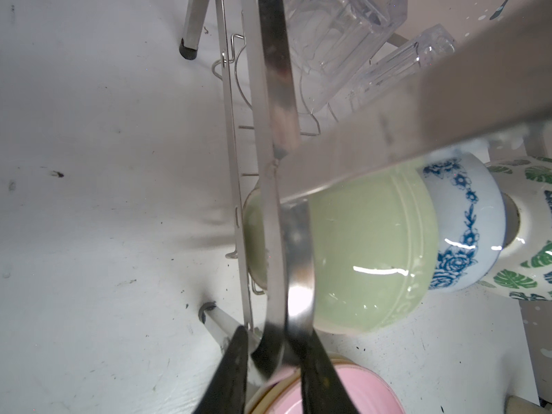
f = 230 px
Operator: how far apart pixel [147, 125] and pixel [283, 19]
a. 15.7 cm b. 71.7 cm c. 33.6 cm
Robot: a. 15.7 cm
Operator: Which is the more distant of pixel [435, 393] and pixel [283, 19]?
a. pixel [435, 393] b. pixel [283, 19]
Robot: a. pixel [435, 393]
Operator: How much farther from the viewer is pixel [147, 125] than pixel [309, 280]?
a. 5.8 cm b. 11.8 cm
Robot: b. 11.8 cm
